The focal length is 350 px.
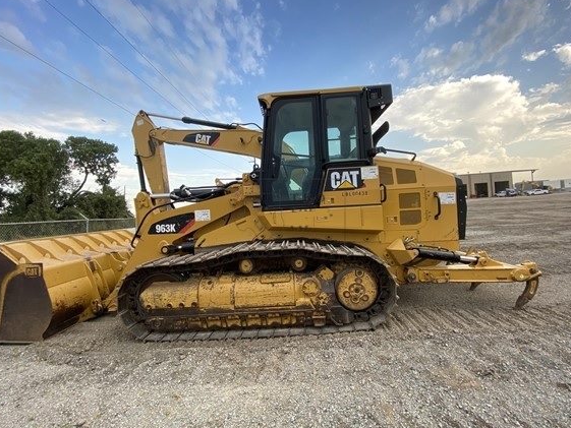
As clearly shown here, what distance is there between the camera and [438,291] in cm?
593

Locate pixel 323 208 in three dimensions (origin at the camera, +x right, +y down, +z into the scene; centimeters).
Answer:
(50, -7, 465)

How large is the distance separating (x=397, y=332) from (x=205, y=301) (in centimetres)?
235

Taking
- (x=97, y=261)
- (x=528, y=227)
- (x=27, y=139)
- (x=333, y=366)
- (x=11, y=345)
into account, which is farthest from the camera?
(x=27, y=139)

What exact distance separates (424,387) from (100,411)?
2.71m

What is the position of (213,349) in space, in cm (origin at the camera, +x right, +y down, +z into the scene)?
(-82, 153, 398)

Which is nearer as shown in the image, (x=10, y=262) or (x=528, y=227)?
(x=10, y=262)

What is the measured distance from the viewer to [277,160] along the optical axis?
4794 millimetres

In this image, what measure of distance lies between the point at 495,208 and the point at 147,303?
1227 inches

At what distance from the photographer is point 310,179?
4.75 metres

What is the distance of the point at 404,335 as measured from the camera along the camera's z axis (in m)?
4.02

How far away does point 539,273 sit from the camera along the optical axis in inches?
181

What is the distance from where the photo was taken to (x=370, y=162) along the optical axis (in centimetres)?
473

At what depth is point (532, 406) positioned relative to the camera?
2663 mm

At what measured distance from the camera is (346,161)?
4.71m

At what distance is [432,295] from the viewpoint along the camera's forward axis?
18.7 ft

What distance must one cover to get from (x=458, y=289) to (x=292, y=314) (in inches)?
130

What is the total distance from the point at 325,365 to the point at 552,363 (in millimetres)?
2113

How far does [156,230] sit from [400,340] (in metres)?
3.58

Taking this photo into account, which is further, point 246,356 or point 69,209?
point 69,209

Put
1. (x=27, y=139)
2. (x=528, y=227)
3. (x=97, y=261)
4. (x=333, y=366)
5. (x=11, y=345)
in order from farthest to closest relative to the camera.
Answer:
(x=27, y=139) → (x=528, y=227) → (x=97, y=261) → (x=11, y=345) → (x=333, y=366)

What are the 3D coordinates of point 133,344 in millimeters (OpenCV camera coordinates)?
(-1838, 1578, 4262)

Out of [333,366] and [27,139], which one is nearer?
[333,366]
